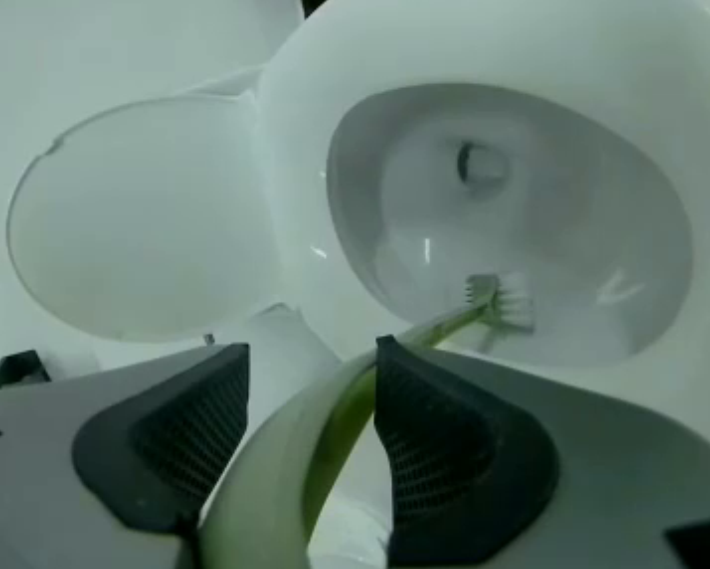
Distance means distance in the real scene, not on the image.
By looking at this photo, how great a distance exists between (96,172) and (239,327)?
1.859 ft

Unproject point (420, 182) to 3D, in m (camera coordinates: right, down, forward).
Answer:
(0.101, -0.148, 0.430)

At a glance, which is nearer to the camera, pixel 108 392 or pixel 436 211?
pixel 108 392

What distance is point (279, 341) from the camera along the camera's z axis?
0.88 metres

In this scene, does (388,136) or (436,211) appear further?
(436,211)

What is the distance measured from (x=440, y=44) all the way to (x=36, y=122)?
766 mm

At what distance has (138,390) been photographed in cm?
6.8

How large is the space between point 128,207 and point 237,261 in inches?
6.85

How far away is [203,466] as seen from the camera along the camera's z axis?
94mm

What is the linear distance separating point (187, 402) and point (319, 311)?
29.3 cm

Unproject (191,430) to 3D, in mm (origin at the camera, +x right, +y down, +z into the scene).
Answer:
(-46, 47, 83)

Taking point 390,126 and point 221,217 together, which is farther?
point 221,217

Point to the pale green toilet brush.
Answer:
[353,388]

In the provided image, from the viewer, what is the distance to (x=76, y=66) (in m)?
0.35

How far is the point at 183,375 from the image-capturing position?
3.20 inches

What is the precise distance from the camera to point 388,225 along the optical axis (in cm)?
44.6

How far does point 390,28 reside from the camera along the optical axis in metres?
0.14

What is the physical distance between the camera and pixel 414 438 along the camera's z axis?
0.342 ft
